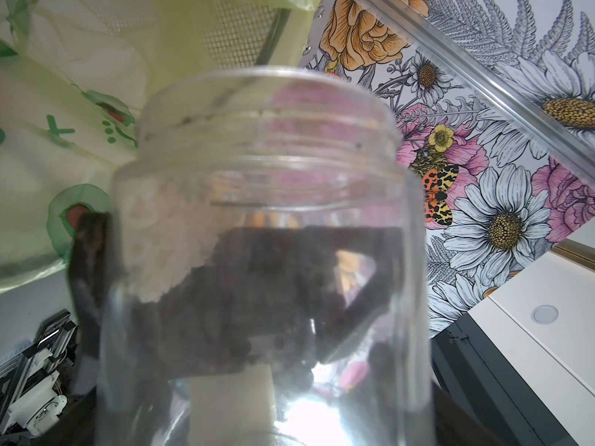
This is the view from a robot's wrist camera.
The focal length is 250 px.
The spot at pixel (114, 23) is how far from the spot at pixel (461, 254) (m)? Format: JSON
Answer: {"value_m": 0.91}
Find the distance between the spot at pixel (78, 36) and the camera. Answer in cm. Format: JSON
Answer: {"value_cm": 15}
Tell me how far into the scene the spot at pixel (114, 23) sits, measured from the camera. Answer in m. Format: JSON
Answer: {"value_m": 0.16}
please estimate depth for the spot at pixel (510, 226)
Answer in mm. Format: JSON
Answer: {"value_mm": 772}
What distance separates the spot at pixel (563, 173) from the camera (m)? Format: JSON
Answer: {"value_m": 0.72}
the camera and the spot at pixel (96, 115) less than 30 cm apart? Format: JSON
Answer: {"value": true}
